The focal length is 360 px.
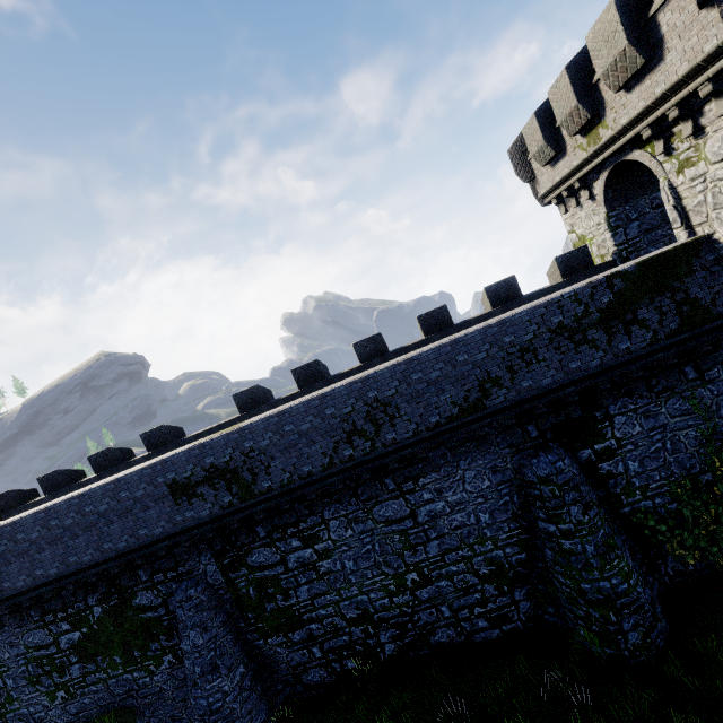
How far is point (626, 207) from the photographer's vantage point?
45.2ft

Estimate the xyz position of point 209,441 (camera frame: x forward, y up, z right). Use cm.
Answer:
(1219, -269, -512)

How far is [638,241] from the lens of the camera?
547 inches

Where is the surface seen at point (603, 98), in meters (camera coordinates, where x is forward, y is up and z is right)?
(11.30, 8.21, 7.57)

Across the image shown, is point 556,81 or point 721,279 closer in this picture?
point 721,279

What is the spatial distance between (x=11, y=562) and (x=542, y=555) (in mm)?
18962

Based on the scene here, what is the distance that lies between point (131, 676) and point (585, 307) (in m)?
21.1

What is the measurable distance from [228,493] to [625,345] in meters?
13.4

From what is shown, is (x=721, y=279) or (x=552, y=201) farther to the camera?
(x=552, y=201)

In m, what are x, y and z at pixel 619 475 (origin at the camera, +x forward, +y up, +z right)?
(11.67, -3.67, 8.33)

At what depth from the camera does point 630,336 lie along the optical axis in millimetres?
10719

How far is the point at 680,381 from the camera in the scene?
11211 mm

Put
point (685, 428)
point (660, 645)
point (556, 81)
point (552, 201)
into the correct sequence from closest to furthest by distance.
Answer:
point (660, 645)
point (685, 428)
point (556, 81)
point (552, 201)

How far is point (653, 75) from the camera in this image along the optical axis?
31.0 feet

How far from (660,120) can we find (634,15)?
2.71m

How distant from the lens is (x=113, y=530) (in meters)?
12.9

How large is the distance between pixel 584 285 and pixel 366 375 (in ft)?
23.0

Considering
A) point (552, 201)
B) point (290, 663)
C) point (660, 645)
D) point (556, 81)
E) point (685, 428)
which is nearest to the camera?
point (660, 645)

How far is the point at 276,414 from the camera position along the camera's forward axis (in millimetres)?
11891

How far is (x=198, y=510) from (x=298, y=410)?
5.08m

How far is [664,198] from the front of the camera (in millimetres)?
10969

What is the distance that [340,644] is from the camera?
518 inches

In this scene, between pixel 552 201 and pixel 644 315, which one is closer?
pixel 644 315
